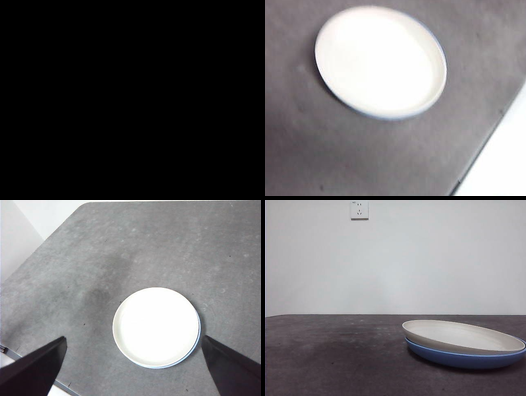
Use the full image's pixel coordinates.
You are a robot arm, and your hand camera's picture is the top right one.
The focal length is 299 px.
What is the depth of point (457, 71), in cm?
54.2
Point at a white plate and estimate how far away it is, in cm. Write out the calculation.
Pixel: (381, 60)
Opposite edges: (317, 36), (443, 87)
Size in pixels = sqrt((443 - 317)**2 + (87 - 36)**2) = 136 px
True size ~ 20.6 cm
Distance = focal length * true size / size in pixels = 299 * 20.6 / 136 = 45.3 cm
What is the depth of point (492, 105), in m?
0.536
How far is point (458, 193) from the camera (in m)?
0.466
